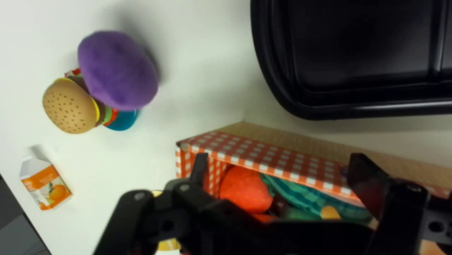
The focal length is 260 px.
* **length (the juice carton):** 10.3 cm
